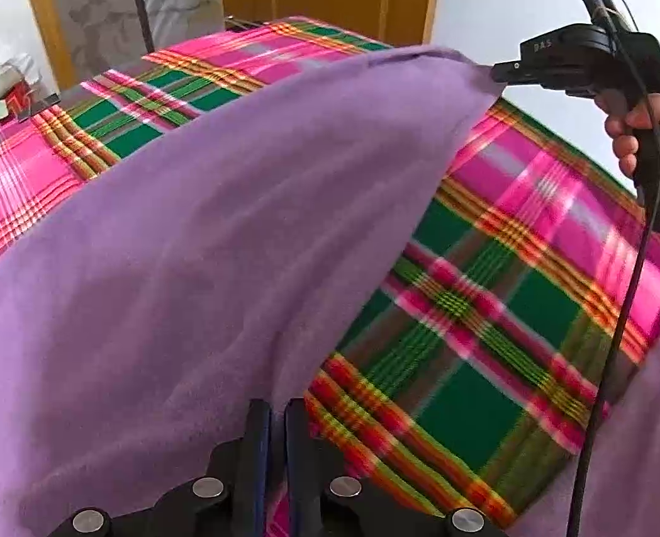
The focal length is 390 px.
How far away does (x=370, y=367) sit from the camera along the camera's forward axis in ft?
0.504

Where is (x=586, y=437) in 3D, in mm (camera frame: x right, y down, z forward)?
(120, 71, 137)

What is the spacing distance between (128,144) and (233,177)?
11.3cm

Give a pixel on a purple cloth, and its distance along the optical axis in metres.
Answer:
[133,281], 0.154 metres

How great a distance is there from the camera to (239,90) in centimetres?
29.7

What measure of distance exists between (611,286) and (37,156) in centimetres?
42.2

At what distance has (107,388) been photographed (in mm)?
124

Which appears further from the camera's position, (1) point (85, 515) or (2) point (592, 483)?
(2) point (592, 483)

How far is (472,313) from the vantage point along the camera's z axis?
0.570ft

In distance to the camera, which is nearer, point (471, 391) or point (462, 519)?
point (462, 519)

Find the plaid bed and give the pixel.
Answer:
(472, 356)

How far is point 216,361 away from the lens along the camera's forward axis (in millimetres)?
135

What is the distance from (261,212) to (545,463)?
6.76 inches

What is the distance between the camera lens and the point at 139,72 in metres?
0.330

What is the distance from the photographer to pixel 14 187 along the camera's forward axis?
0.708ft

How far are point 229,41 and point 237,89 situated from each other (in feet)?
0.458

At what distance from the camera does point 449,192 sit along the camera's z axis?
0.227 meters

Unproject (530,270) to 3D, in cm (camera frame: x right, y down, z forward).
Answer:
(11.1, -0.2, 19.5)

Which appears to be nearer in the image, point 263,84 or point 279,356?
point 279,356
